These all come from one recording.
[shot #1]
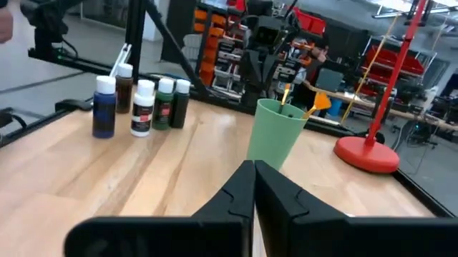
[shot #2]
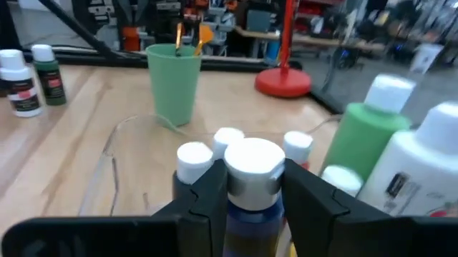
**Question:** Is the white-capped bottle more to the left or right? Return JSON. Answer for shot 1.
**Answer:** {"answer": "left"}

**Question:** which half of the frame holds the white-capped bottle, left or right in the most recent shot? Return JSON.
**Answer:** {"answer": "right"}

